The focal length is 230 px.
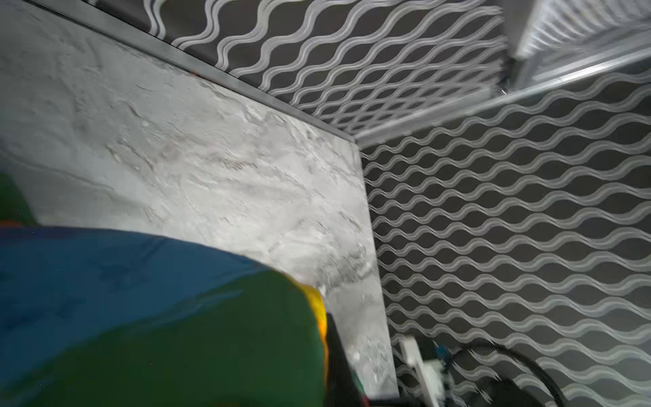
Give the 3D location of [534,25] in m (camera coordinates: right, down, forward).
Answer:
(0.321, -0.233, 0.339)

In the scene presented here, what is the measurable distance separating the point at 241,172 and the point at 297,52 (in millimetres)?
187

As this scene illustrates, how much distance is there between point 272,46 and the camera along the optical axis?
0.319 meters

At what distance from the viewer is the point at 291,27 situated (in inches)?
11.62

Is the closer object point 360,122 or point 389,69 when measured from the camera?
point 389,69

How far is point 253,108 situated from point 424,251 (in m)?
0.567

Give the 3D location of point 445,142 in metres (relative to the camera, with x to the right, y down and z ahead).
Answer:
(0.345, -0.128, 0.627)

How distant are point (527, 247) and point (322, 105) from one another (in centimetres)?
55.4

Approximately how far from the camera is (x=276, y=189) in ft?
1.180

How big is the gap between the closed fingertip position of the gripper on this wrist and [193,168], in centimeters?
22.5

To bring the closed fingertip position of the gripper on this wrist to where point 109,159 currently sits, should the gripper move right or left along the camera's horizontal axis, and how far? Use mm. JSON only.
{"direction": "left", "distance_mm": 179}

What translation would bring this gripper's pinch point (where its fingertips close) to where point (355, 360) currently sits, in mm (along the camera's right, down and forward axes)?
(74, 277, 381)

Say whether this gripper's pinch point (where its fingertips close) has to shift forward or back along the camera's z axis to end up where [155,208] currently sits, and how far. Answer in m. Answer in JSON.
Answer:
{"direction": "forward", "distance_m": 0.123}

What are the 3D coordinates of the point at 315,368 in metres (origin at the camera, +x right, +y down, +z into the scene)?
(-0.002, 0.055, 0.075)

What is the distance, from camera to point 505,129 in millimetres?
555

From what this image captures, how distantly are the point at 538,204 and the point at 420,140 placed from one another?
0.991 ft

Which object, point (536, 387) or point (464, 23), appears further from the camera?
point (536, 387)

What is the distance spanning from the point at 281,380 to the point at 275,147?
31.1cm

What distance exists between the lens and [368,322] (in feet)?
1.812

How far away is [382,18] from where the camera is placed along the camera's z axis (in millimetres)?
308

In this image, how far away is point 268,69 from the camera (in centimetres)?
36.1

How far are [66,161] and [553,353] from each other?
836 mm

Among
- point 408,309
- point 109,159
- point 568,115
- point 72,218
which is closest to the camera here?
point 72,218

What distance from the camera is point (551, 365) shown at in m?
0.489

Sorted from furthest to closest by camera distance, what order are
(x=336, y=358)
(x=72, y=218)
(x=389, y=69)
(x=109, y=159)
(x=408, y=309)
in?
(x=408, y=309) > (x=389, y=69) > (x=109, y=159) > (x=72, y=218) > (x=336, y=358)

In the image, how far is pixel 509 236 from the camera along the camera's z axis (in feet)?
1.763

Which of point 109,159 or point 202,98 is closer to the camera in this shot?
point 109,159
